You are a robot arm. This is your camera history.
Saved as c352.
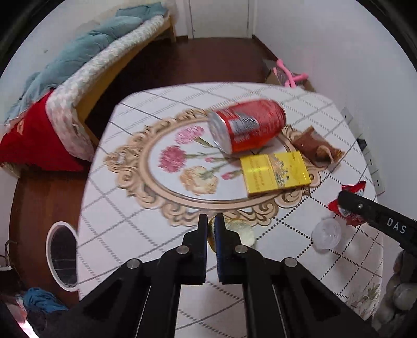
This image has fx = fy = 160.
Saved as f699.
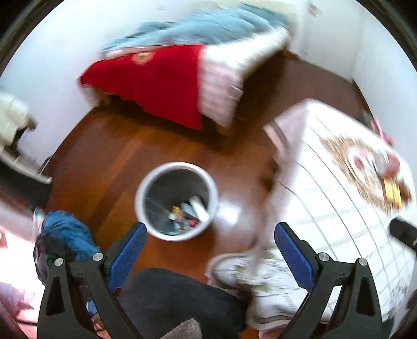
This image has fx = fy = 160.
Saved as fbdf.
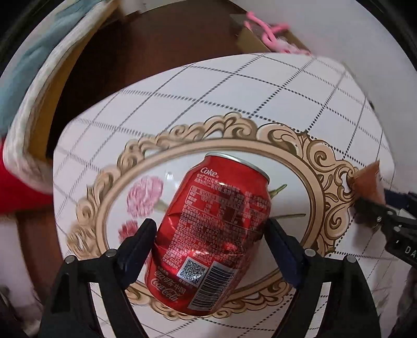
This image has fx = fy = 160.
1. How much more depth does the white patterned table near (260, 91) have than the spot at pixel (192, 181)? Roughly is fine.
7 centimetres.
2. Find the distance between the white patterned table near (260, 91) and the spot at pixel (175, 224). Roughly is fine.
16 centimetres.
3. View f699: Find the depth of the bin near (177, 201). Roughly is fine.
63 centimetres.
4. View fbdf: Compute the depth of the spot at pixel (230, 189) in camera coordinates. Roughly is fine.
9 centimetres.
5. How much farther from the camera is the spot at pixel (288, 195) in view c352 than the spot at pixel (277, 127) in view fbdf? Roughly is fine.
5 centimetres.
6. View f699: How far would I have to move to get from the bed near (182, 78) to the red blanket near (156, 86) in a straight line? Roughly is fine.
19 centimetres.
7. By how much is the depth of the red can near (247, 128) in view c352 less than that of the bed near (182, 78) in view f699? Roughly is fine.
45 centimetres.
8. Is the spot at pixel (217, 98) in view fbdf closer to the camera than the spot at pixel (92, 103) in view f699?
Yes.
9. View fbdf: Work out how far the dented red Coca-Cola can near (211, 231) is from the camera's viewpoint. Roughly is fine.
8 centimetres.
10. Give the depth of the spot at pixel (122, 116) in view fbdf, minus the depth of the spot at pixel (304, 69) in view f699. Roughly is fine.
-128 centimetres.
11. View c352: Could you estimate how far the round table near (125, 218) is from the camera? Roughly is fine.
19 centimetres.
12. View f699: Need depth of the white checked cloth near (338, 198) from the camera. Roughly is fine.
23 centimetres.
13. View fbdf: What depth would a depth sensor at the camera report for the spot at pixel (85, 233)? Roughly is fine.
15 centimetres.
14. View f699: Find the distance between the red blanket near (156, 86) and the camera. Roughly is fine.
74 centimetres.
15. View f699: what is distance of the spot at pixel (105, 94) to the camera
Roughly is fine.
127 centimetres.
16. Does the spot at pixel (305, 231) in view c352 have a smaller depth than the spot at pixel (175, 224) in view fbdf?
No.
